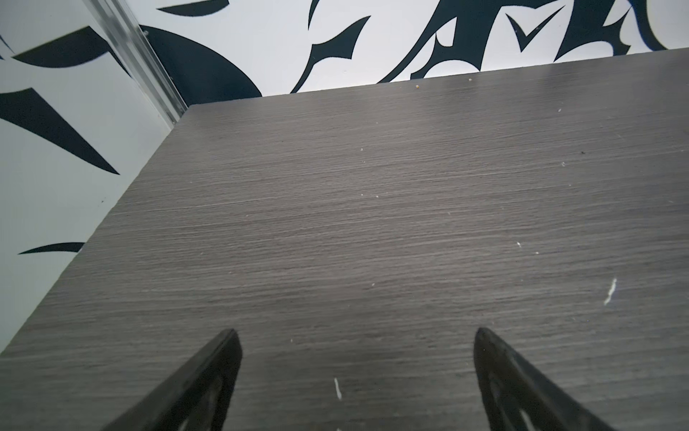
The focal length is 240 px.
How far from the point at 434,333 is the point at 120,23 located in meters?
0.534

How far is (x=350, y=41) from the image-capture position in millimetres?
386

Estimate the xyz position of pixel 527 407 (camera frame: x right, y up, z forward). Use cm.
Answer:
(5.2, -5.7, 7.3)

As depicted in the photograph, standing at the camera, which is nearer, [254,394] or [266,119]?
[254,394]

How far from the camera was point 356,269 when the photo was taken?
0.188 metres

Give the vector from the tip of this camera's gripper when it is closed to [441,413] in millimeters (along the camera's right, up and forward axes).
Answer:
(48, -54, 36)

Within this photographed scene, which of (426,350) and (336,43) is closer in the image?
(426,350)

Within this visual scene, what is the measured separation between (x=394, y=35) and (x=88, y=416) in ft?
1.622

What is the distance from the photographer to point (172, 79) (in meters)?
0.412

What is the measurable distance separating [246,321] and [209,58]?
406mm

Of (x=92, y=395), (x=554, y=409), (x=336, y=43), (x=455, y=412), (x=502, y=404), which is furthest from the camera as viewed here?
(x=336, y=43)

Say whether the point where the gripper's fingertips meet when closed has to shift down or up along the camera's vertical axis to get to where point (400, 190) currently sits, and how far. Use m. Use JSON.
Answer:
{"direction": "up", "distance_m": 0.065}

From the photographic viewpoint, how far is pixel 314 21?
366 millimetres

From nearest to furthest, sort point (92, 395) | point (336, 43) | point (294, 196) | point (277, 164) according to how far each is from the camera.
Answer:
point (92, 395)
point (294, 196)
point (277, 164)
point (336, 43)

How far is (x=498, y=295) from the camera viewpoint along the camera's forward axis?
165 mm

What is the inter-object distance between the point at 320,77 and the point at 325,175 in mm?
237

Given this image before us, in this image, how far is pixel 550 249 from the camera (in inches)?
7.18

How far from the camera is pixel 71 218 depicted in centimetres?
28.5

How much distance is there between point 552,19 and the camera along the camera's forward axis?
1.229ft

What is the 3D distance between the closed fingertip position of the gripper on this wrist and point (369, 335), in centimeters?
7.1

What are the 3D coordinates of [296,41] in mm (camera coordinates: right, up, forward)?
(-89, 244, 382)

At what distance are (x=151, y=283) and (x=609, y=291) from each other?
0.339 metres

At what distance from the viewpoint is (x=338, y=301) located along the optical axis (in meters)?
0.174

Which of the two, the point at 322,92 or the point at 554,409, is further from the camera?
the point at 322,92

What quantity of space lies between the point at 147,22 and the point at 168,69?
0.199 feet

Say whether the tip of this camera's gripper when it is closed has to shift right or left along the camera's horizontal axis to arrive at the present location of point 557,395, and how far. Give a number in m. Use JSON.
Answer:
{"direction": "right", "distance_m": 0.057}

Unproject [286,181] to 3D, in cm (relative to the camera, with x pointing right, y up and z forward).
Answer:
(-7.3, 2.6, 26.4)
